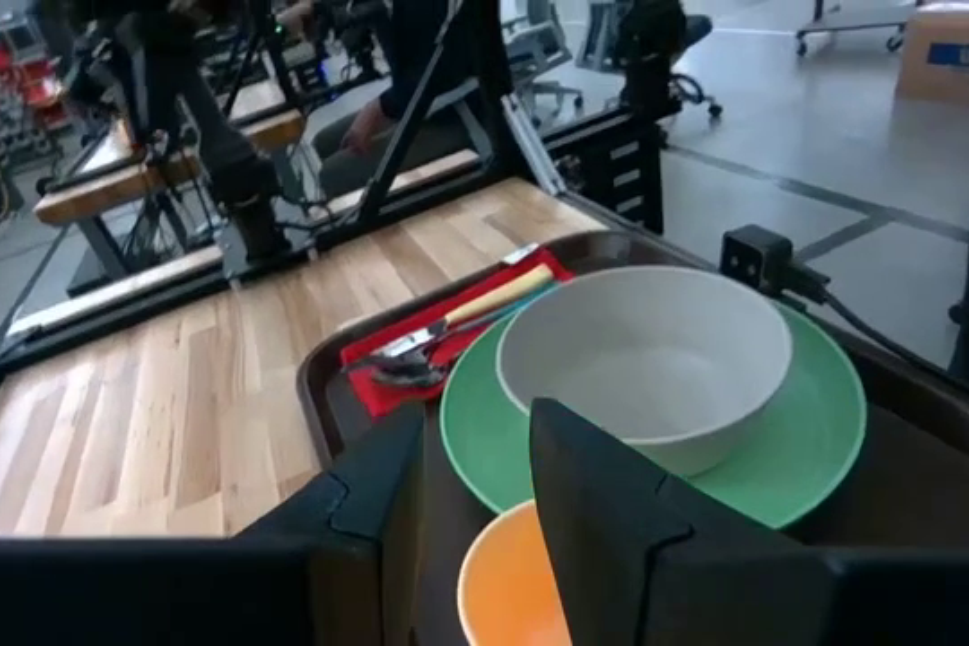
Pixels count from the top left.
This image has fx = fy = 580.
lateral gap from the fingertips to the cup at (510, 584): 0.025 metres right.
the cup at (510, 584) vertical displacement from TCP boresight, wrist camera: 0.143 metres down.
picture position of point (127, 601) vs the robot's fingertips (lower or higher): Lower.
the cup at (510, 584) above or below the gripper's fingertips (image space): Below.
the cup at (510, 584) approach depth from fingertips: 0.111 metres.
